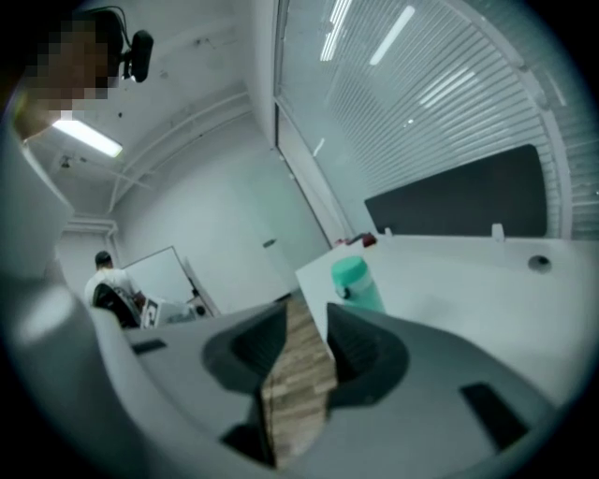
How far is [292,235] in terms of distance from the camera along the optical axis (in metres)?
2.125

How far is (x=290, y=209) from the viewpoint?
2.110 metres

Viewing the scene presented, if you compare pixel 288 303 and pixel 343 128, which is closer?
pixel 343 128

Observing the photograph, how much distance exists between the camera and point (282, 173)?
2.072 metres

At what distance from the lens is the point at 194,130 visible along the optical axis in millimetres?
1801

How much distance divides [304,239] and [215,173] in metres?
1.971

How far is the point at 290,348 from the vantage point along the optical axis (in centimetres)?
122.9

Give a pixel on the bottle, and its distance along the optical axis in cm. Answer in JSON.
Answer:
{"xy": [360, 286], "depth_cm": 18.5}

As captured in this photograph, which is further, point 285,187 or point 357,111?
point 285,187

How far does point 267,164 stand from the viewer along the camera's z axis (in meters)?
2.034

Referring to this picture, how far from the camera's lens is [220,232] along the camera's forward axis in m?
2.207

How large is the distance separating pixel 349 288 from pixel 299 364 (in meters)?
1.351

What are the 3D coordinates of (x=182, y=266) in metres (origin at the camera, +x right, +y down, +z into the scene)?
(-1.968, 0.497, 1.868)

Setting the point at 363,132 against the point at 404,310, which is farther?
the point at 363,132

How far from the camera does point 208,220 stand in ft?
7.116

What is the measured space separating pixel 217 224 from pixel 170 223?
39.31 inches

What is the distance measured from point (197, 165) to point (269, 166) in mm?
1469

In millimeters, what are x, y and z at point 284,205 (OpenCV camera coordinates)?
(-275, -465, 2094)
